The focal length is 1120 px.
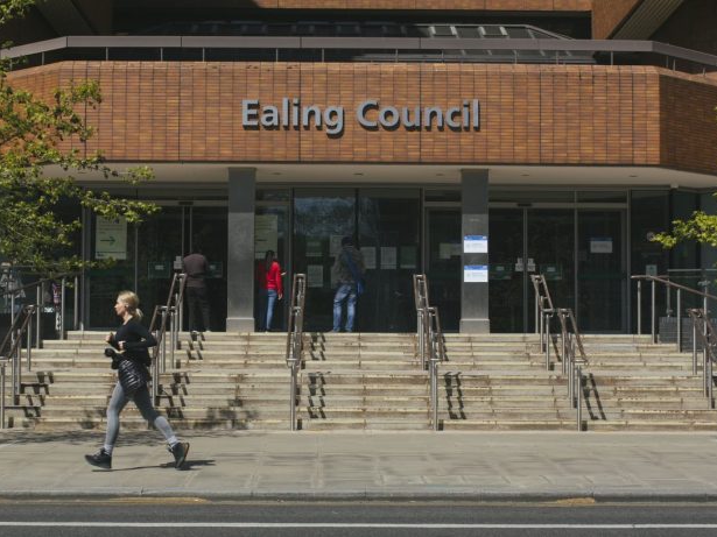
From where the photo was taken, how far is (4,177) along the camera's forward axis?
12.9 metres

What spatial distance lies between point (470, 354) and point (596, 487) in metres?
8.46

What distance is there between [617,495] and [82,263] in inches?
272

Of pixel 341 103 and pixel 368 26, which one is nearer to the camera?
pixel 341 103

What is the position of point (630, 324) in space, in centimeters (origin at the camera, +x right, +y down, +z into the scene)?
(549, 113, 2265)

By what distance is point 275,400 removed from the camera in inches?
619

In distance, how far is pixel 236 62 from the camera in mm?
19772

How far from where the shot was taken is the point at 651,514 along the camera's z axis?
9225 millimetres

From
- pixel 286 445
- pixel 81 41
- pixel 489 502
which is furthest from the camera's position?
pixel 81 41

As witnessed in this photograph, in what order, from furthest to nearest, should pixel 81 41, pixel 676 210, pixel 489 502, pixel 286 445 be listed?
pixel 676 210
pixel 81 41
pixel 286 445
pixel 489 502

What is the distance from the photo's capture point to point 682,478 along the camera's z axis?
10.7m

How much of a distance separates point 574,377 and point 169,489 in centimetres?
782

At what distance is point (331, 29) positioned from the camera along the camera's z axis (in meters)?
25.5

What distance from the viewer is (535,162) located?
1996 cm

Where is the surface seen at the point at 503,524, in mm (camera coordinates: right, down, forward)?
(1124, 1994, 8702)

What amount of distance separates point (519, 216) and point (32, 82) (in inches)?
394

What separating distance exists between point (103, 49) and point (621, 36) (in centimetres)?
1210

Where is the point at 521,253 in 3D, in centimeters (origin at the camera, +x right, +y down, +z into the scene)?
(338, -31, 2317)

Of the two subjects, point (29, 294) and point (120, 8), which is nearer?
point (29, 294)

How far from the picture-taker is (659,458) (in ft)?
40.2

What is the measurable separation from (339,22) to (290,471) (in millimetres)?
16997

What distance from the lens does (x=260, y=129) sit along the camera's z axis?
64.8ft

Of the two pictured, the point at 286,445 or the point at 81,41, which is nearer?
the point at 286,445
